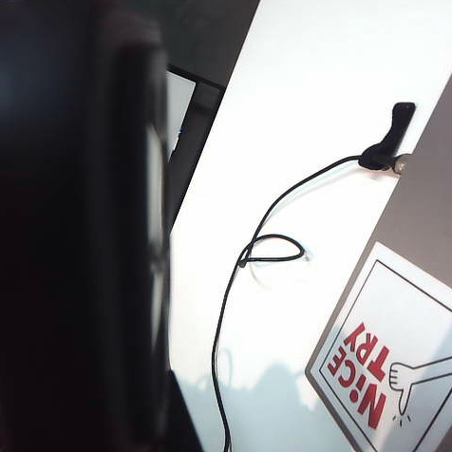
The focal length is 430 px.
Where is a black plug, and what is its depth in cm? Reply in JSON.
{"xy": [385, 142], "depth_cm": 28.9}
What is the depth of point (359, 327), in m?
0.24
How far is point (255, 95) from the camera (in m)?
0.59
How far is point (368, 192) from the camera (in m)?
0.30
